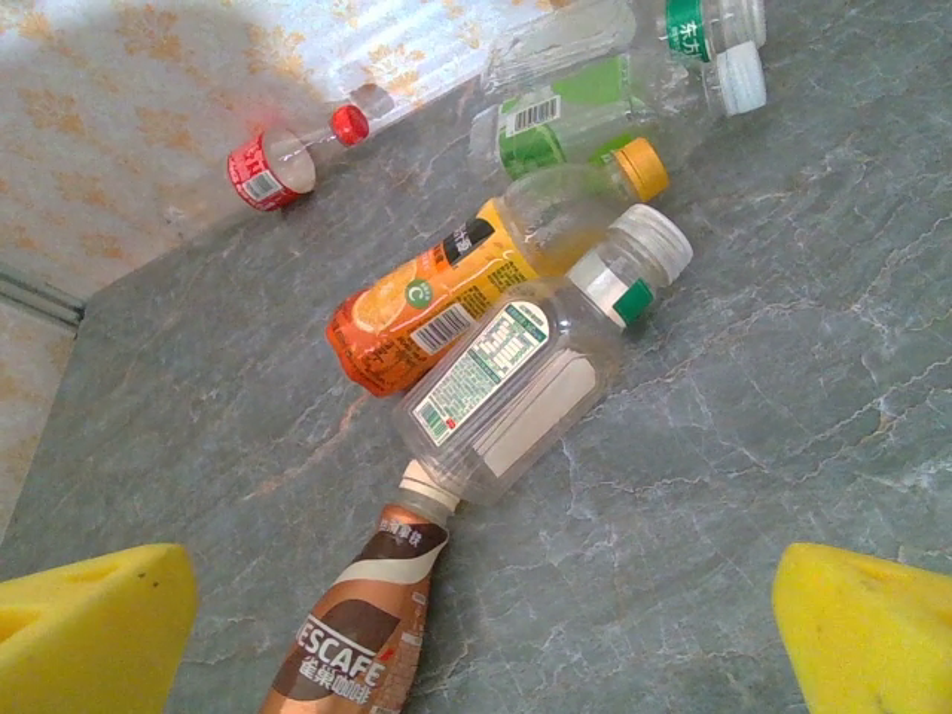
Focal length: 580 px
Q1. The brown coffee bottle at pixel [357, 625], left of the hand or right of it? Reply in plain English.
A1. Left, as far as I can tell.

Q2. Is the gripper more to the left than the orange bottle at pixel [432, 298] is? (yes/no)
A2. no

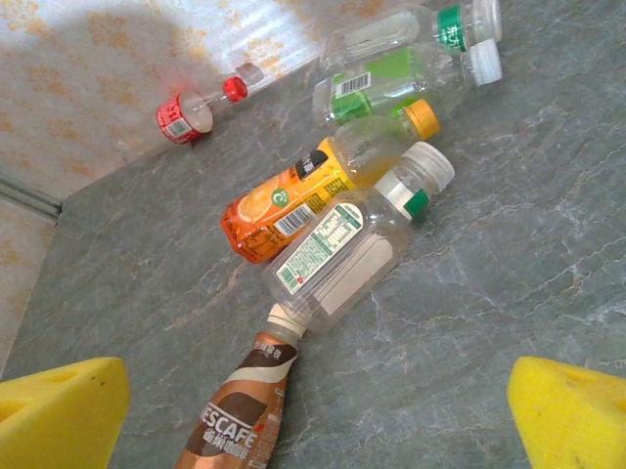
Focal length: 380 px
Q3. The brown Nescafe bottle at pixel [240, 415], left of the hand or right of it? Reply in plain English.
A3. Left, as far as I can tell.

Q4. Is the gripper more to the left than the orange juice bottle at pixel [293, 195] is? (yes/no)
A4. no

